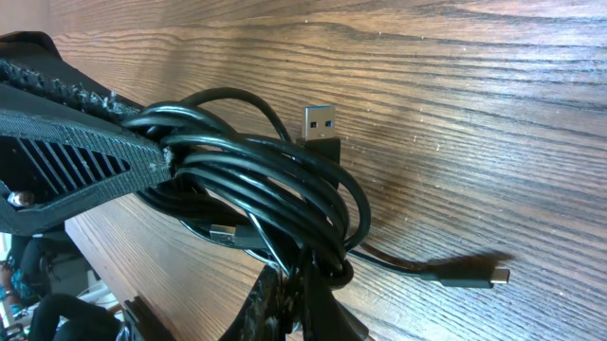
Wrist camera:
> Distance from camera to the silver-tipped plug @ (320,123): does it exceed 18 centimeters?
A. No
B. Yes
A
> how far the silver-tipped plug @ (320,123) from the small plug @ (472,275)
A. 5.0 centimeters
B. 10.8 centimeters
B
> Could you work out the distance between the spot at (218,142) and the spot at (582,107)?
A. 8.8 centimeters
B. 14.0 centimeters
B
